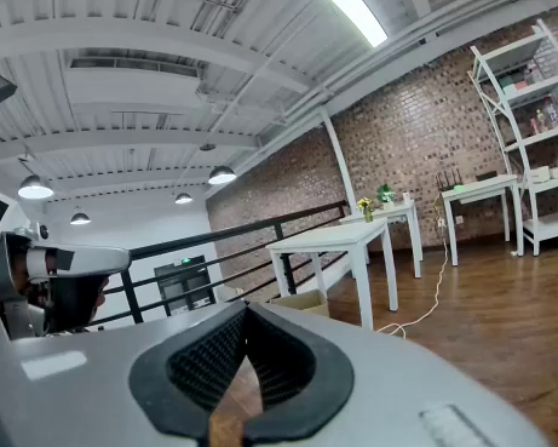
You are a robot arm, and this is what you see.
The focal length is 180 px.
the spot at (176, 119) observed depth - 243 centimeters
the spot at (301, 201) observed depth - 353 centimeters
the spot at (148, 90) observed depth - 134 centimeters
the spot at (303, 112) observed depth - 271 centimeters
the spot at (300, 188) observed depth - 350 centimeters
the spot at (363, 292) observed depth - 99 centimeters
